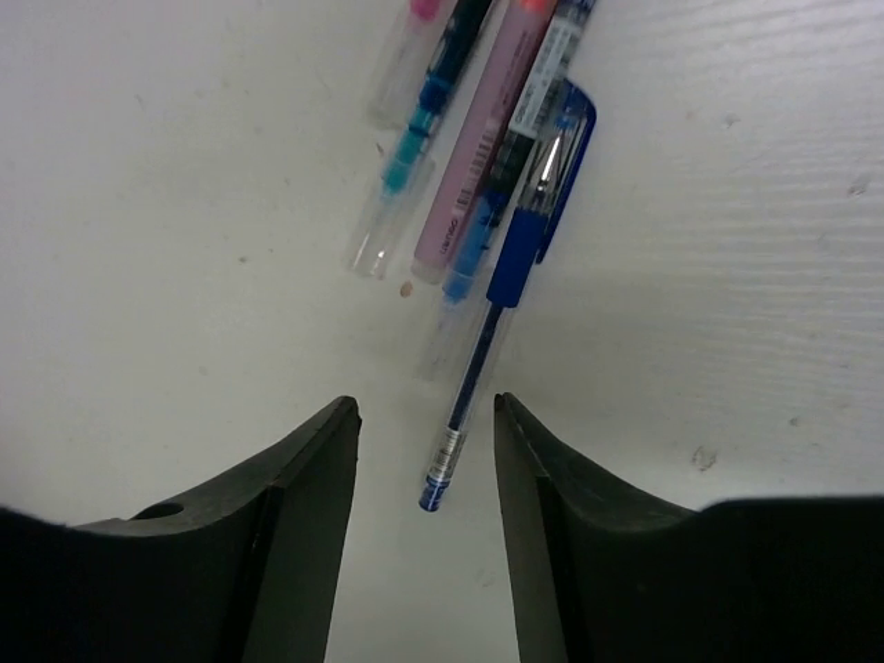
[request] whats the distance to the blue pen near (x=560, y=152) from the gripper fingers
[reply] 8.1 cm
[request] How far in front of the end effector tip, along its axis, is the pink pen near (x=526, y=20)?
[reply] 8.2 cm
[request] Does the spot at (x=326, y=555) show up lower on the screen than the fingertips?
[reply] yes
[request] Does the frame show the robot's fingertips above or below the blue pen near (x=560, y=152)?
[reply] below
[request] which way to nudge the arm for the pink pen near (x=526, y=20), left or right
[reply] right
